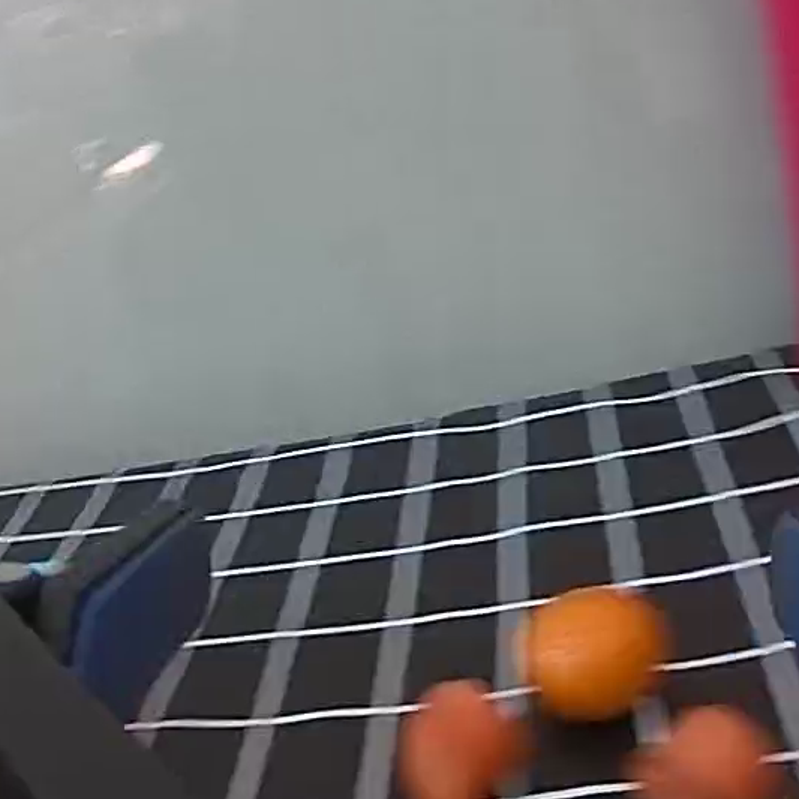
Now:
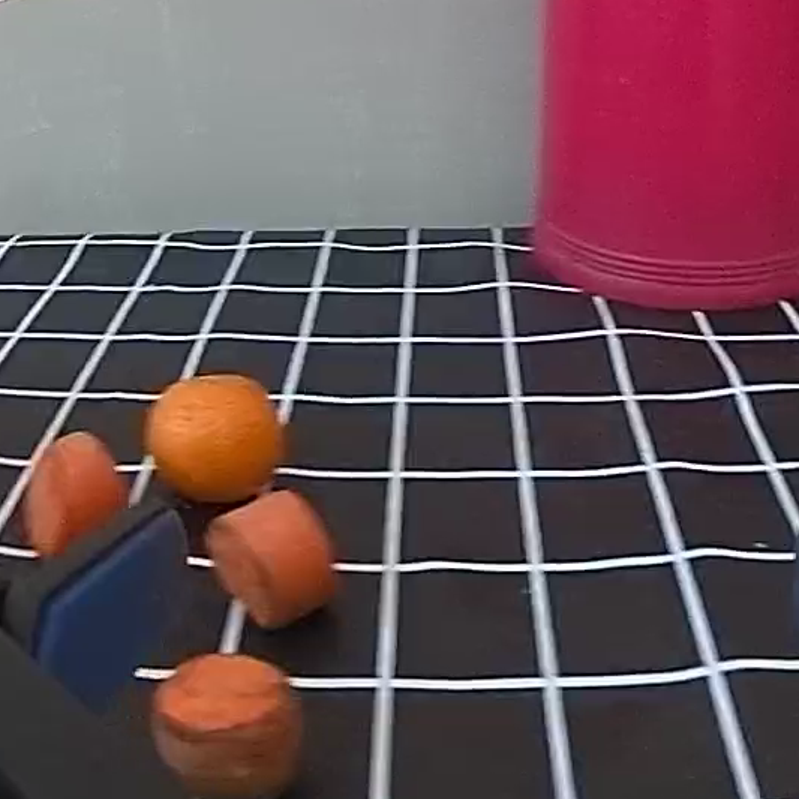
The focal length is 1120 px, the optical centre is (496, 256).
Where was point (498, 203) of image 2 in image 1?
[758, 327]
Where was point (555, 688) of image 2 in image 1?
out of view
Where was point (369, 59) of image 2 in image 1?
[598, 204]
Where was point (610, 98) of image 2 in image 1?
out of view
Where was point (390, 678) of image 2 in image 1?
out of view
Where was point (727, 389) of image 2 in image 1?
out of view
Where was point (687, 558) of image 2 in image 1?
out of view
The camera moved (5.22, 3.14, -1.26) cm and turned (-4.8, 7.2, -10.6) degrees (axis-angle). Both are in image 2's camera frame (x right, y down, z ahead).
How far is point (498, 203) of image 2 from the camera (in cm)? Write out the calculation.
In image 1: (758, 327)
Lens distortion: small
Corrected for the turn = (758, 327) rotated by (4.8, -7.2, 10.6) degrees = (605, 266)
Shift in x = 605 - 498 = 107 px
Pixels from centre = 605 - 496 = 109 px
Depth = (focal length * move right - pixels from centre * move ahead) / shift = (1120 * 5.22 - 109 * (-1.26)) / 107 = (5846.4 - (-137.34)) / 107 = 5983.74 / 107 = 55.9 cm
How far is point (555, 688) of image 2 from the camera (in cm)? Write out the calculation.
In image 1: out of view, so can't triangulate
Depth ~ 24.9 cm
